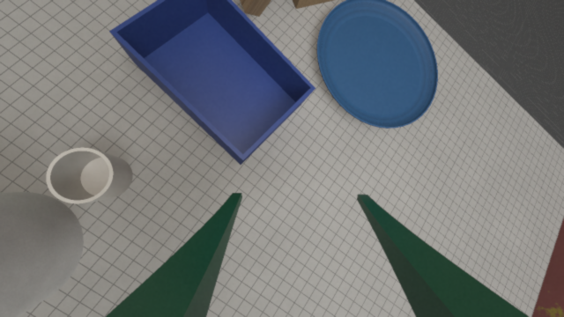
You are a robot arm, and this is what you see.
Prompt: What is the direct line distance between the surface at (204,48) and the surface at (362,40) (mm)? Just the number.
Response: 158

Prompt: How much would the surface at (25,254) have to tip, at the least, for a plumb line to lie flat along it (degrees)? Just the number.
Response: 1

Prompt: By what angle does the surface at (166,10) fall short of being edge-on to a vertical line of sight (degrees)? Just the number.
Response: 0

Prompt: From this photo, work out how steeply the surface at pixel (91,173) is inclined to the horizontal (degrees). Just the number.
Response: 0

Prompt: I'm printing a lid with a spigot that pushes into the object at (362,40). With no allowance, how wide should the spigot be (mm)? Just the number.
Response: 137

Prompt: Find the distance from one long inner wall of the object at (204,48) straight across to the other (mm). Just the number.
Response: 73

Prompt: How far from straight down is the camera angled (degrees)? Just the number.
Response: 15

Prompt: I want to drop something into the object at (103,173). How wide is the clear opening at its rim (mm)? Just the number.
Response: 29

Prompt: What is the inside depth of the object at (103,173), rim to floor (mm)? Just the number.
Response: 25

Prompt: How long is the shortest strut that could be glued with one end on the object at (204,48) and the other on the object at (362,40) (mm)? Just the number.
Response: 28

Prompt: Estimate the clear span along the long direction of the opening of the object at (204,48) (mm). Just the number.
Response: 111

